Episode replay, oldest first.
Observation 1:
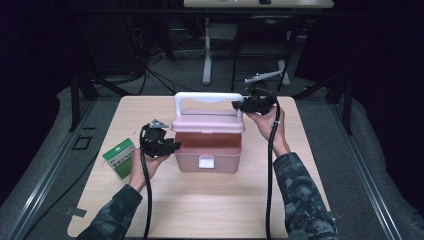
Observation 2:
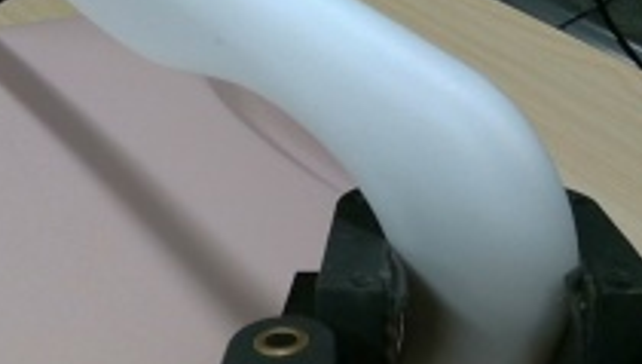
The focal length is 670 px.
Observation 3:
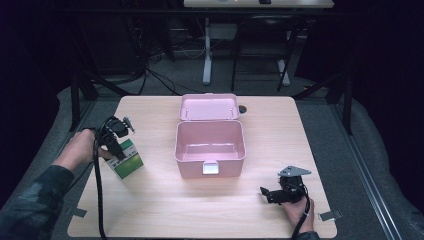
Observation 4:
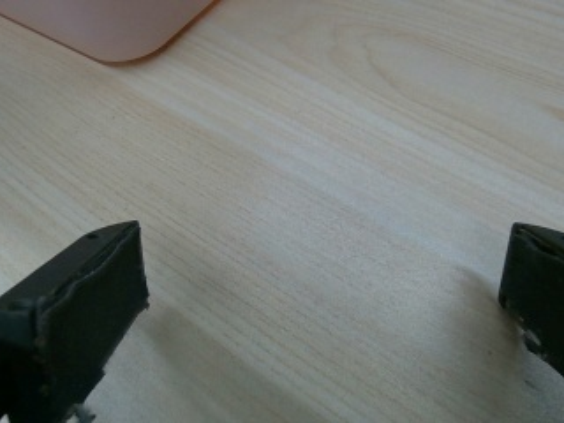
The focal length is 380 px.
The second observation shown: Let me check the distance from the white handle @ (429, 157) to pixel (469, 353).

The distance is about 3 cm.

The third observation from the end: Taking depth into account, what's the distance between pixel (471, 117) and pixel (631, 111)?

Best guess: 35 cm.

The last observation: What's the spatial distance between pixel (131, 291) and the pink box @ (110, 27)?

The distance is about 13 cm.

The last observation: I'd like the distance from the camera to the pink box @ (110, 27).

Estimated at 16 cm.

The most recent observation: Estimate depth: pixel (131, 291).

Around 8 cm.

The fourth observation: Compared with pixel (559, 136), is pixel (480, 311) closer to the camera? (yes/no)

Yes.

